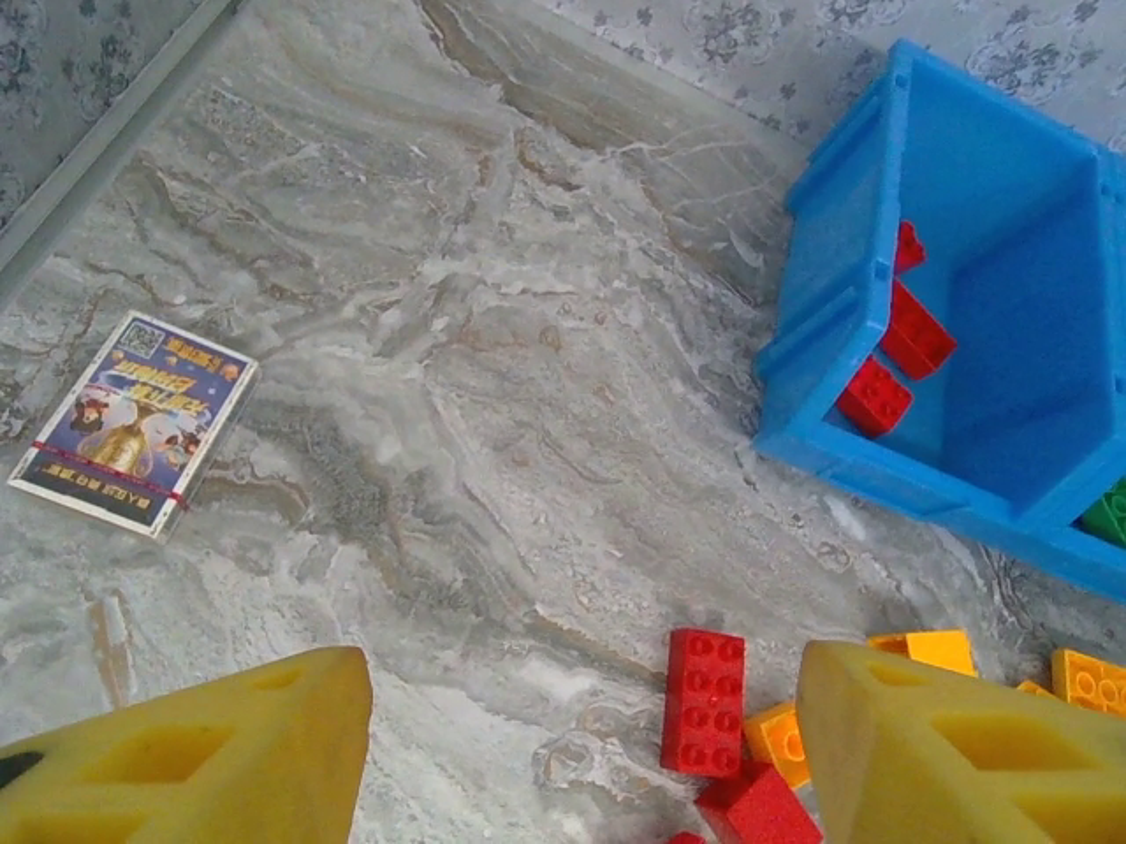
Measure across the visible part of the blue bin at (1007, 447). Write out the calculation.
True span: about 24.8 cm
Opposite edges: (909, 513), (1066, 129)
Apparent span = sqrt((1066 - 909)^2 + (513 - 129)^2) = 415 px
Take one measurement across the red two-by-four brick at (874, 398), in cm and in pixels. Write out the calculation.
True span: about 3.6 cm
Opposite edges: (851, 422), (895, 378)
Apparent span = sqrt((895 - 851)^2 + (422 - 378)^2) = 62 px
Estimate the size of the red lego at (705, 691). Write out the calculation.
True span: about 6.3 cm
Opposite edges: (699, 774), (710, 632)
Apparent span = sqrt((710 - 699)^2 + (774 - 632)^2) = 142 px
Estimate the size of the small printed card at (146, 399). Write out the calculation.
True span: about 8.7 cm
Opposite edges: (86, 513), (183, 331)
Apparent span = sqrt((183 - 86)^2 + (513 - 331)^2) = 206 px
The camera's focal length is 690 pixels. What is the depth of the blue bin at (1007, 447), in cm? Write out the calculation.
Depth = focal length * true span / apparent span = 690 * 24.8 / 415 = 41.2 cm
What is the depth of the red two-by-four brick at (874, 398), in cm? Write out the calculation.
Depth = focal length * true span / apparent span = 690 * 3.6 / 62 = 40.1 cm
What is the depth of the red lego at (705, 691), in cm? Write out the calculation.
Depth = focal length * true span / apparent span = 690 * 6.3 / 142 = 30.6 cm
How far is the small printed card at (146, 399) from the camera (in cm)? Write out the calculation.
Depth = focal length * true span / apparent span = 690 * 8.7 / 206 = 29.1 cm
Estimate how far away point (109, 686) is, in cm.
27.2
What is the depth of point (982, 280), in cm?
46.1
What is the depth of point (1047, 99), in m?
0.449
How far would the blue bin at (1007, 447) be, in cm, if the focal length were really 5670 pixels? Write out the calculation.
Depth = focal length * true span / apparent span = 5670 * 24.8 / 415 = 338.8 cm
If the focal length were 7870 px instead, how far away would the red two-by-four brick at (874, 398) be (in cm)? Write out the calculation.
Depth = focal length * true span / apparent span = 7870 * 3.6 / 62 = 457.0 cm
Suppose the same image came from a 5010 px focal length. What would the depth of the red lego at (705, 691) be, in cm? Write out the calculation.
Depth = focal length * true span / apparent span = 5010 * 6.3 / 142 = 222.3 cm
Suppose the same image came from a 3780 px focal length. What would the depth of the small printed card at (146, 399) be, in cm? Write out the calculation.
Depth = focal length * true span / apparent span = 3780 * 8.7 / 206 = 159.6 cm
